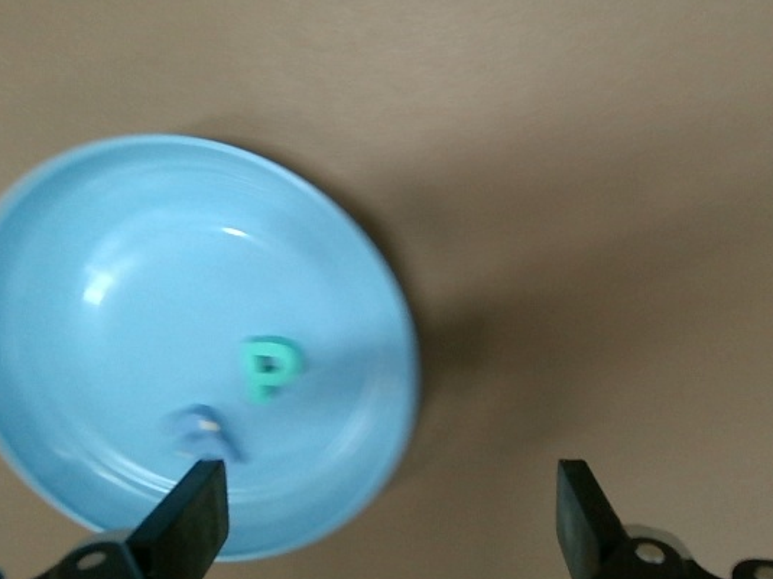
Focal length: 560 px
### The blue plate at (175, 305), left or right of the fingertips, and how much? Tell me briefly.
Maybe 105mm left.

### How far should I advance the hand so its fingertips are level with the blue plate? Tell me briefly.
92mm ahead.

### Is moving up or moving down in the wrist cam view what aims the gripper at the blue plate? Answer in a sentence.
It has to go up to point at the blue plate.

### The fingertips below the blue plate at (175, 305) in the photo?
Yes.

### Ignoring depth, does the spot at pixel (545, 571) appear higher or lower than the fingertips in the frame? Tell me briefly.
In the frame, the spot at pixel (545, 571) appears lower than the fingertips.

